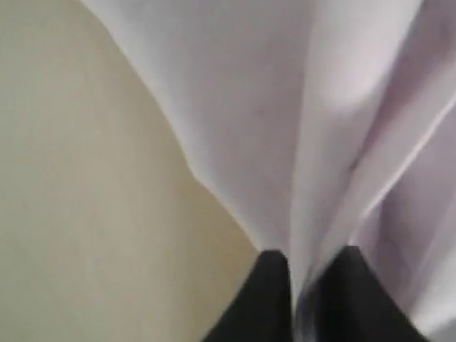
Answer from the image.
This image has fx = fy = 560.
Counting only the direction the gripper points, the cloth located at <368, 63> is ahead of the jaw tips by 3.9 centimeters.
The side offset from the fingertips to the cloth located at <368, 63> works out to 1.7 centimeters right.
